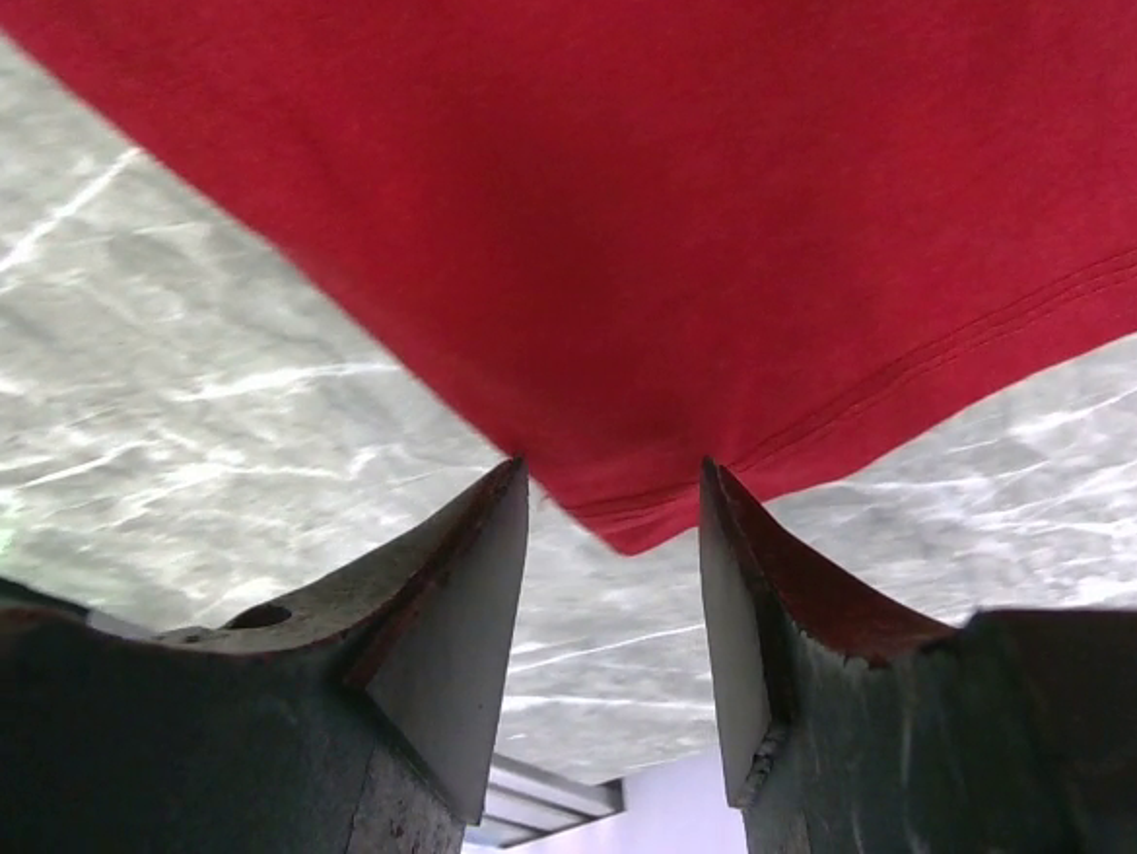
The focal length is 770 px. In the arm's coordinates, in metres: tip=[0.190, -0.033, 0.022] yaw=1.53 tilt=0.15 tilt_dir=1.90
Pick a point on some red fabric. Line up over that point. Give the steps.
Red fabric: pixel (753, 193)
Going straight down, the gripper lands at: (604, 433)
Gap right in the image ≈ 0.027 m
Gap up in the image ≈ 0.053 m
Image right, in the arm's axes = (cos(yaw), sin(yaw)) = (cos(1.53), sin(1.53)) = (0.041, 0.999)
Image up, in the arm's axes = (-sin(yaw), cos(yaw)) = (-0.999, 0.041)
Move = gap right × image right + gap up × image up = 0.027 × (0.041, 0.999) + 0.053 × (-0.999, 0.041) = (-0.052, 0.029) m
Goal = tip + move = (0.190, -0.033) + (-0.052, 0.029) = (0.138, -0.004) m
Length of the move = √((-0.052)² + 0.029²) = 0.060 m
Lined up before the move (within 0.02 m)? 0.060 ≥ 0.02, so no
